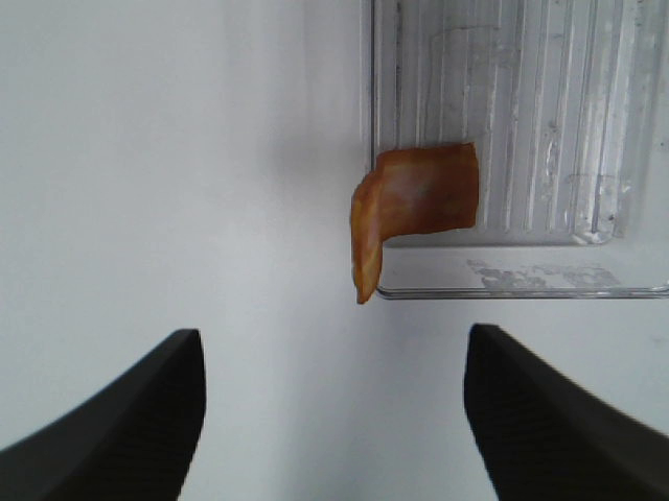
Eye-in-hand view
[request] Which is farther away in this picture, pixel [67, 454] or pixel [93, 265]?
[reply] The more distant is pixel [93, 265].
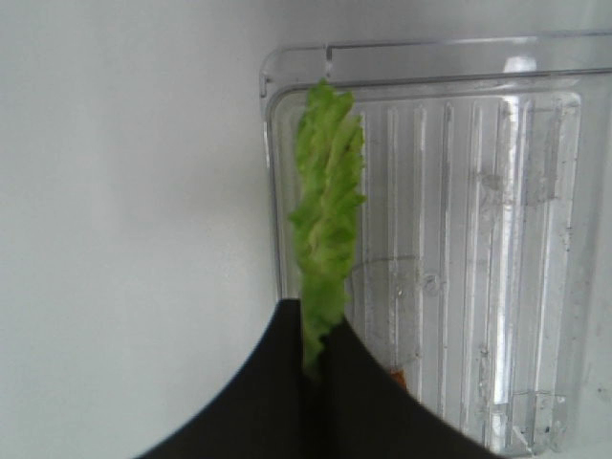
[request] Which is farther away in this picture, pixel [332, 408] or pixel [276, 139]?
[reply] The more distant is pixel [276, 139].
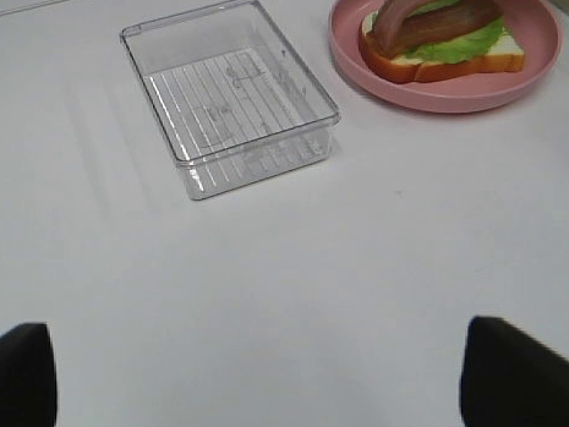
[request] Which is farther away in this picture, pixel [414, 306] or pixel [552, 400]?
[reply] The more distant is pixel [414, 306].
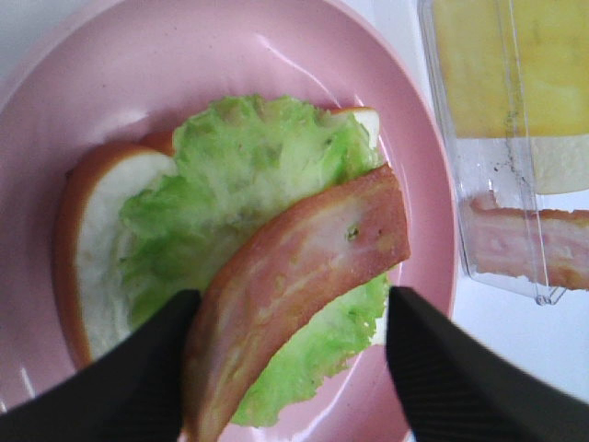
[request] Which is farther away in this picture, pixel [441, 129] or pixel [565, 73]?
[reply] The more distant is pixel [441, 129].
